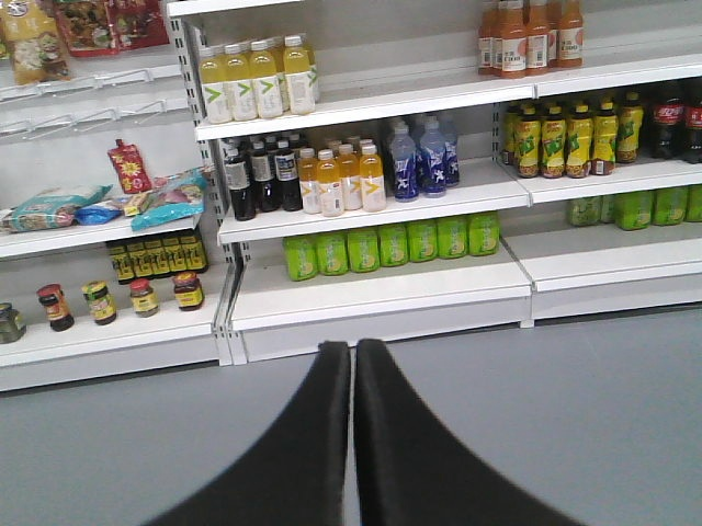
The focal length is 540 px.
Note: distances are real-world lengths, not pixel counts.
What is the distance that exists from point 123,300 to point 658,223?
1756 millimetres

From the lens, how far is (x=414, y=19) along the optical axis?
5.266 ft

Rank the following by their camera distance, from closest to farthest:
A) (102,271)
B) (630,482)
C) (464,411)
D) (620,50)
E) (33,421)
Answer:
(630,482)
(464,411)
(33,421)
(620,50)
(102,271)

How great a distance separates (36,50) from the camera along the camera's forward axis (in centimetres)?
157.1

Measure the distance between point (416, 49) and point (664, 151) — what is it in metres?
0.791

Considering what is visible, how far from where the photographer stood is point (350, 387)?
10.0 cm

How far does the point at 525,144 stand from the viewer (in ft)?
5.221

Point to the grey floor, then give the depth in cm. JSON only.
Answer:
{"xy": [570, 407], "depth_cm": 136.3}

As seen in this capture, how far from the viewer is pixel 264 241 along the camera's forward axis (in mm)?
1844

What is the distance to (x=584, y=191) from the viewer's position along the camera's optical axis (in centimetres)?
153.8

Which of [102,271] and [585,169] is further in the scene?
[102,271]

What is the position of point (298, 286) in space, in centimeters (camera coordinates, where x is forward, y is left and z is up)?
(173.4, 15.5, -13.0)

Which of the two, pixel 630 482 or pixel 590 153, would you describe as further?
pixel 590 153

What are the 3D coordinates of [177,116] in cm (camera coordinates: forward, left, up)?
(170.9, 53.1, 40.6)

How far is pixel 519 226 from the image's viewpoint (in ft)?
6.132

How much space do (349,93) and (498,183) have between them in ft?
1.703

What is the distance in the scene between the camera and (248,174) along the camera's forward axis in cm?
157.9

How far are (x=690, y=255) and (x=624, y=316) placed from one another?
10.16 inches
